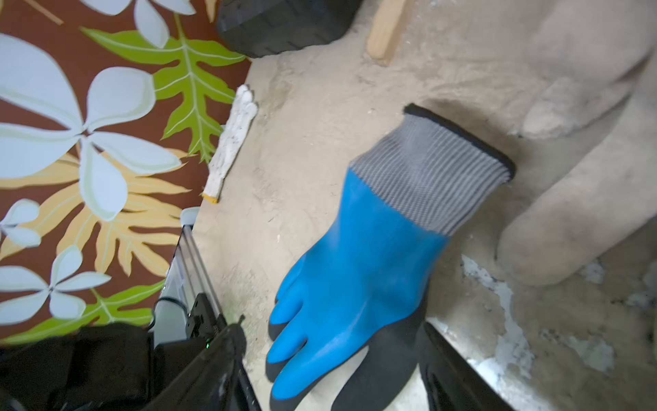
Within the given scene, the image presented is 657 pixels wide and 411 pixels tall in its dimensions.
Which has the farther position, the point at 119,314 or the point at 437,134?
the point at 119,314

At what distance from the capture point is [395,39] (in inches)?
8.98

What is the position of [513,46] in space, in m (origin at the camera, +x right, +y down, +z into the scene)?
(0.133, -0.105, 0.164)

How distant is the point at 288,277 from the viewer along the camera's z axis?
19.4 cm

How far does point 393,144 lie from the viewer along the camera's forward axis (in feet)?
0.49

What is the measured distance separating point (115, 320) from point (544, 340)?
750 mm

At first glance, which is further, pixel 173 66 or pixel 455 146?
pixel 173 66

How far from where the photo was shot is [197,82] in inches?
18.07

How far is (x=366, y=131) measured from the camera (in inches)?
10.02

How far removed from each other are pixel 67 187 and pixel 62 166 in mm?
35

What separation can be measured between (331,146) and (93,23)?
407 mm

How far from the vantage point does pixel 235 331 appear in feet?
0.30

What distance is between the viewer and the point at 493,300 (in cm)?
14.6

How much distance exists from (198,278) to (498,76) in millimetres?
449

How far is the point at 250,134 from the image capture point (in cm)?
43.9

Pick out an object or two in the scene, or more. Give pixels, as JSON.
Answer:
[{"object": "blue-and-black glove", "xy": [373, 267]}]

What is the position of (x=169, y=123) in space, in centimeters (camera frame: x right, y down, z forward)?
(-31.3, -15.1, 45.7)
